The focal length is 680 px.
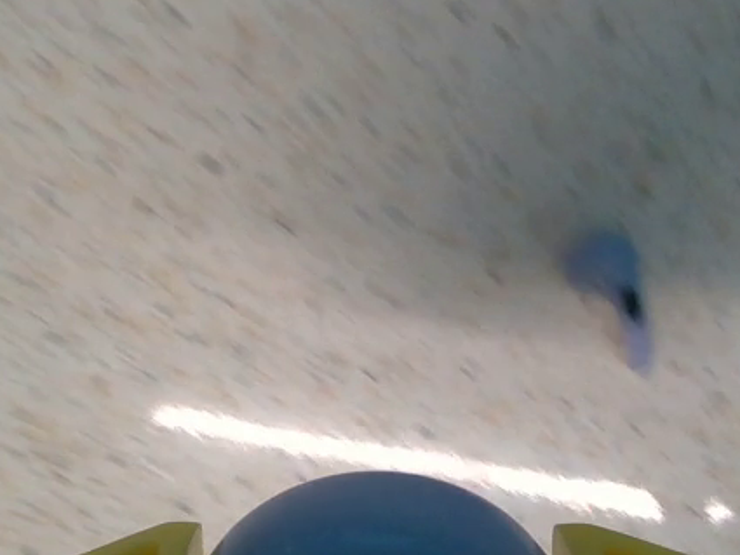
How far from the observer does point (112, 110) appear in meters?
0.179

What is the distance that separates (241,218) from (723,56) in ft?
0.382

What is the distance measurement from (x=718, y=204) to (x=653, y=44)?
0.123 feet

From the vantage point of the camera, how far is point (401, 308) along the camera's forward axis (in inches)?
6.67

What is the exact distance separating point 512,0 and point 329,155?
0.054m

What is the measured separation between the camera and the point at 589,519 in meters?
0.167

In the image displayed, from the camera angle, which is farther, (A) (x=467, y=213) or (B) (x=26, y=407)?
(B) (x=26, y=407)

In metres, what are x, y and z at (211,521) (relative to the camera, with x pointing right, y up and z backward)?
(-0.045, -0.069, -0.191)

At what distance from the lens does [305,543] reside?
7.4cm

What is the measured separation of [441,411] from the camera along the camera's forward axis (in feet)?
0.561

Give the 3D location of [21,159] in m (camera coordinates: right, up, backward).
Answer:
(-0.095, 0.032, -0.187)

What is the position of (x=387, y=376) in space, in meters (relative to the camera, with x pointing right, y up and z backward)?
(0.004, -0.025, -0.173)

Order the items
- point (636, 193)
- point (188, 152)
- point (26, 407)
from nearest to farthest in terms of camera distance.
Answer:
point (636, 193) → point (188, 152) → point (26, 407)

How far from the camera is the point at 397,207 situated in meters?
0.166

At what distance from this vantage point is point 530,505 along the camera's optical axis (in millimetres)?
170

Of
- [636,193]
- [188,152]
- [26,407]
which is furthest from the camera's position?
[26,407]

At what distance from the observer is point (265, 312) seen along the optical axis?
17.8cm

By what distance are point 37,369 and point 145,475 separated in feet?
0.145

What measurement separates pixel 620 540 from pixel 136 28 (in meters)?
0.160

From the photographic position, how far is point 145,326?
18.6cm

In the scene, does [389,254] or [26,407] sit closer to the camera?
[389,254]

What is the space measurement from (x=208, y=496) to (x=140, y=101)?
4.28 inches

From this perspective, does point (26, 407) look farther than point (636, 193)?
Yes
